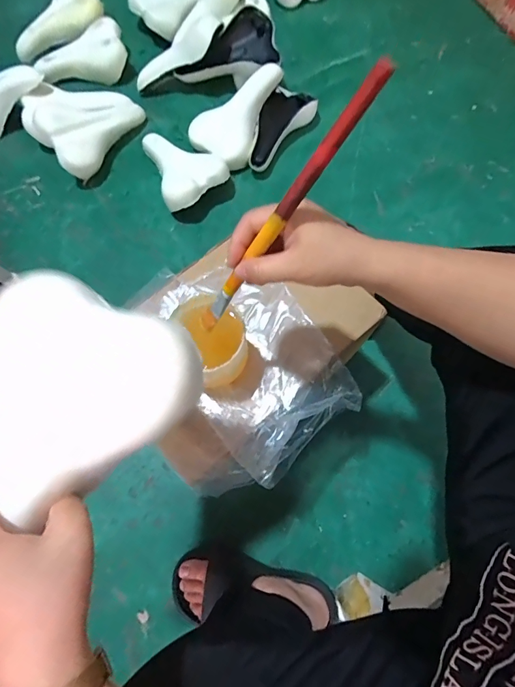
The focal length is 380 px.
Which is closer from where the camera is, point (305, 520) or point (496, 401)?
point (496, 401)

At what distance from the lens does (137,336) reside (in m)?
0.282

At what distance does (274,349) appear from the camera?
52.3 cm

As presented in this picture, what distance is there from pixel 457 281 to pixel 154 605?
27.07 inches

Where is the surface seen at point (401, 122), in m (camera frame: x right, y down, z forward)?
(0.367, -0.561, 0.977)

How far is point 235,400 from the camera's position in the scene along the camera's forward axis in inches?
19.77

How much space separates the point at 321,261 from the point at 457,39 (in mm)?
1209

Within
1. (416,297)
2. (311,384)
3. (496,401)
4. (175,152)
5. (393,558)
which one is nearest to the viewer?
(416,297)

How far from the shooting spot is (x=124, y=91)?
983 millimetres

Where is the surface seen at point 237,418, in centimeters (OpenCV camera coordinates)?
(-2.6, 9.6, 49.6)

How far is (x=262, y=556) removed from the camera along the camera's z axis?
652 mm

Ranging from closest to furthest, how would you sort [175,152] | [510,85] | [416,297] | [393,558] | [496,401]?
[416,297]
[496,401]
[393,558]
[175,152]
[510,85]

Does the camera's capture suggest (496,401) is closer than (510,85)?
Yes

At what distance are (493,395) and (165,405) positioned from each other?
0.318 m

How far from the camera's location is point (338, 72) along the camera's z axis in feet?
3.352

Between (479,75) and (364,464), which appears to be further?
(479,75)

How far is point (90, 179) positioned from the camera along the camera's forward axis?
0.902 m

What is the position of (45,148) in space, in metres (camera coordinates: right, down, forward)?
(-0.505, -0.466, 0.918)

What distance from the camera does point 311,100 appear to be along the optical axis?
93.2cm

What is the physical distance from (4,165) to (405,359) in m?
1.020

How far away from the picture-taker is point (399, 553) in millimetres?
666

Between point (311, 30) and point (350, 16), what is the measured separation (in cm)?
11.0

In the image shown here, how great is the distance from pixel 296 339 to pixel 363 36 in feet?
3.249
